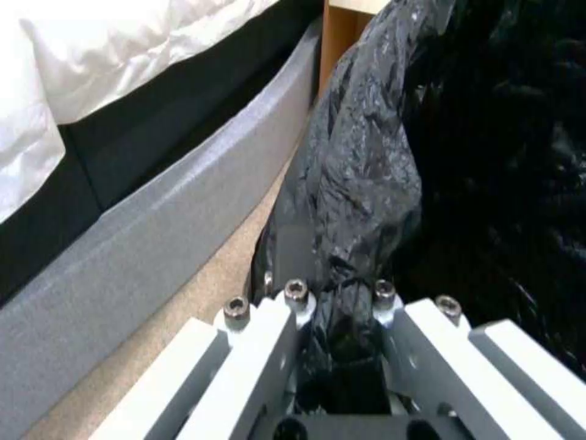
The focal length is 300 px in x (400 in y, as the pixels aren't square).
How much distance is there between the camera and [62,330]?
0.429 m

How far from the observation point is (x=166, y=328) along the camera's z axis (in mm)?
554

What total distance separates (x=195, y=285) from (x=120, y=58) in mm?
350

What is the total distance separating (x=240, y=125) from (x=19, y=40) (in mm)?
397

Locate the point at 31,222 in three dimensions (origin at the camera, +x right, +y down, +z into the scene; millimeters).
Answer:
(-319, 4, 360)

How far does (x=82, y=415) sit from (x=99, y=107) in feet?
1.183

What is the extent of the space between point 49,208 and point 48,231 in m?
0.024

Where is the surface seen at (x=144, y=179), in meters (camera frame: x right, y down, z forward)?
(-0.248, -0.048, 0.498)

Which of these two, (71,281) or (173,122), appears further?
(173,122)

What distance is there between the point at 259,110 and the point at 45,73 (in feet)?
1.403

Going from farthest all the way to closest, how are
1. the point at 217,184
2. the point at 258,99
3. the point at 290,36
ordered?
the point at 290,36 > the point at 258,99 > the point at 217,184

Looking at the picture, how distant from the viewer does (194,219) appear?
22.53 inches

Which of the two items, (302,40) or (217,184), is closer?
(217,184)

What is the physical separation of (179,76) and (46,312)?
324mm

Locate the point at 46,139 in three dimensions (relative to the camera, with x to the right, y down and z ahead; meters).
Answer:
(-0.252, -0.060, 0.301)

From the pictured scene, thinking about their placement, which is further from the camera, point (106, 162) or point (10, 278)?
point (106, 162)

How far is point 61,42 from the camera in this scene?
290mm

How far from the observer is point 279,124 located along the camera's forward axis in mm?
748

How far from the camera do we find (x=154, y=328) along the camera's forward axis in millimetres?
552

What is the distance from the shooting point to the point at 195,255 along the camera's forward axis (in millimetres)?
605

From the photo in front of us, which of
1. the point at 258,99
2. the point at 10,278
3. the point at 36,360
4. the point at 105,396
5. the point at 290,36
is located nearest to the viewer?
the point at 10,278

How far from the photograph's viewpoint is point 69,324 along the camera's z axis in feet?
1.422

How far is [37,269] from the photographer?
385mm
